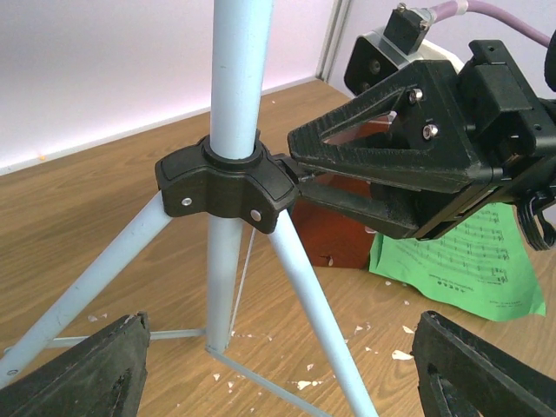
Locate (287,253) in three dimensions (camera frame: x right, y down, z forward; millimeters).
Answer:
(5, 19, 155)

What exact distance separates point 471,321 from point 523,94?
1.150 feet

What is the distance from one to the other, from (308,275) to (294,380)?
216 mm

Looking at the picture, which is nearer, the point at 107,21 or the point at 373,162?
the point at 373,162

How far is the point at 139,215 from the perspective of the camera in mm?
150

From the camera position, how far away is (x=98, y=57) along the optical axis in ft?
1.521

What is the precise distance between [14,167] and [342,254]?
0.456m

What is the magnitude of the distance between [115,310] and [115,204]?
152 mm

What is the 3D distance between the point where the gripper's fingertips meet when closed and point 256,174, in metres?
0.070

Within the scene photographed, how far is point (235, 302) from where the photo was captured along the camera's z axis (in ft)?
1.235

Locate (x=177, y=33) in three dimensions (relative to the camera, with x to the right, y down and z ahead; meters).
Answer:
(-0.152, -0.275, 0.520)

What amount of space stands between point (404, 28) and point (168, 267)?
0.328 meters

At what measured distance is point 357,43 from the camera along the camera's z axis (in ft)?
0.707

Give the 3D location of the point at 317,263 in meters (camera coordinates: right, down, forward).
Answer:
(0.051, 0.064, 0.425)

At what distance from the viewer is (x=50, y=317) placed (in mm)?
167

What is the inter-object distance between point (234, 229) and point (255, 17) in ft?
0.332

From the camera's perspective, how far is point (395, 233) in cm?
19.2

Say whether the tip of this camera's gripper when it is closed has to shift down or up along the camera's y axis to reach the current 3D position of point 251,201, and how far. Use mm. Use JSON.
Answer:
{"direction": "up", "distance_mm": 39}

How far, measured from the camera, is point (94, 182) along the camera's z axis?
461 mm

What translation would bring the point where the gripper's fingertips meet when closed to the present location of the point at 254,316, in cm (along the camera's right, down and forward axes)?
(-2.4, 7.9, 27.4)

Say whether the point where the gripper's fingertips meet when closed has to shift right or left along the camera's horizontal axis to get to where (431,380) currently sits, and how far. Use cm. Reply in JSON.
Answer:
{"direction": "right", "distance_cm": 3.8}

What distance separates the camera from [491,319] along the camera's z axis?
40.4cm

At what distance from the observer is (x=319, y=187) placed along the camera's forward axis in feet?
0.599

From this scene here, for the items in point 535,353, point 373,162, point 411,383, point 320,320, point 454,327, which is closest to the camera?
point 454,327

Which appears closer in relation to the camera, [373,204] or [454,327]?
[454,327]

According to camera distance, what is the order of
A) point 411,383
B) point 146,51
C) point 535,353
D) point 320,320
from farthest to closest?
point 146,51
point 535,353
point 411,383
point 320,320

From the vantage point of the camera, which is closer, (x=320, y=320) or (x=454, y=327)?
(x=454, y=327)
